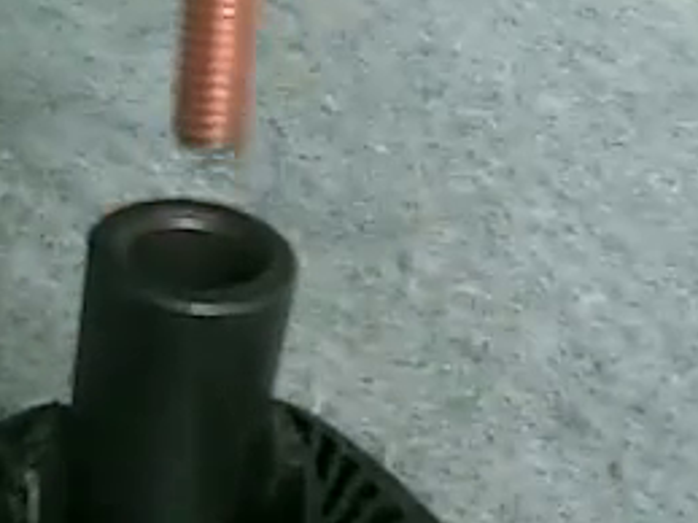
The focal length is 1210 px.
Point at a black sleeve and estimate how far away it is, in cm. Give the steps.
Position in the image: (187, 367)
Endpoints: (72, 395), (273, 418)
Span in pixels = sqrt((273 - 72)^2 + (418 - 395)^2) = 202 px
True span ≈ 1.9 cm
Depth = focal length * true span / span in pixels = 1210 * 1.9 / 202 = 11.4 cm
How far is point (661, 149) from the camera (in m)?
0.36
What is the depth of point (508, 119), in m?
0.35
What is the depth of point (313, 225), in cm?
29.7
